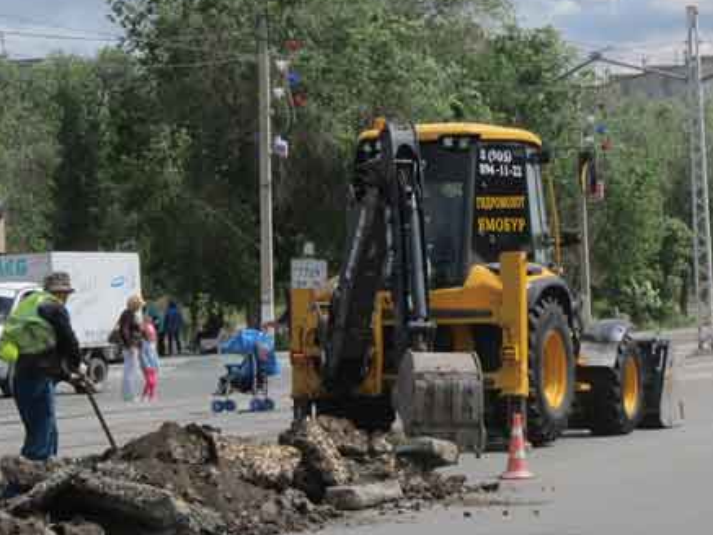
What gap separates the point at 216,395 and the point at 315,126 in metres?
32.0

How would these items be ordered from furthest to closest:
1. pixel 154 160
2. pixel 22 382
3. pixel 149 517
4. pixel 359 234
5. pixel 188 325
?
pixel 188 325 > pixel 154 160 > pixel 359 234 > pixel 22 382 > pixel 149 517

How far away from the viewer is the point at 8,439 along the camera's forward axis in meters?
23.4

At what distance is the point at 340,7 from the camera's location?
62.3m

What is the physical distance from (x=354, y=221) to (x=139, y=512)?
23.7 ft

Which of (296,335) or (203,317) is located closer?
(296,335)

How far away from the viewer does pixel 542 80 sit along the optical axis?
262 feet

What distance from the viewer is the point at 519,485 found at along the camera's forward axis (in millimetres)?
15893

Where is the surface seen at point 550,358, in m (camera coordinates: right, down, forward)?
(1.99, 0.93, 20.12)

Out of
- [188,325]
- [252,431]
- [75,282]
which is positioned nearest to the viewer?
[252,431]

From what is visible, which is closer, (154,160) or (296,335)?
(296,335)

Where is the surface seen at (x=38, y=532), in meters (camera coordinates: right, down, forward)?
(-1.93, 1.61, 11.87)

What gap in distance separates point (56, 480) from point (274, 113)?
42518 mm

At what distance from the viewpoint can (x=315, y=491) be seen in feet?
47.5

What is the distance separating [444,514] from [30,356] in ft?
11.8

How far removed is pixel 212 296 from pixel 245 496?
51.5 meters

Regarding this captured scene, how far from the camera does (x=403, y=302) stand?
1858cm

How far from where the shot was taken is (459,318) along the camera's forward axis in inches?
752

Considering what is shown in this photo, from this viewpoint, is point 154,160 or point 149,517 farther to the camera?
point 154,160

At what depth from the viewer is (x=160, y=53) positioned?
63180 millimetres

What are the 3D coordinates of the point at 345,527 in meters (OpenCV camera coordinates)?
(-0.08, 1.79, 13.45)

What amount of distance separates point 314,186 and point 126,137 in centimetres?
643

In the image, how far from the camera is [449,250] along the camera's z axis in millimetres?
19532
